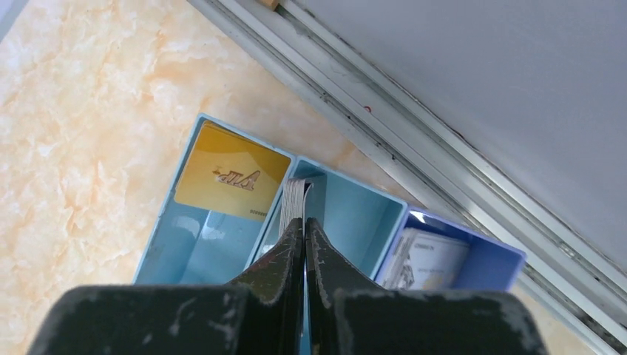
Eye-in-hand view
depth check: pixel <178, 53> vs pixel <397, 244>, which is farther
pixel <178, 53>
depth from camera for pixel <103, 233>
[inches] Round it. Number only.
12
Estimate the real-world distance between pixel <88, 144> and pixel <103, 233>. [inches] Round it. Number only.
3
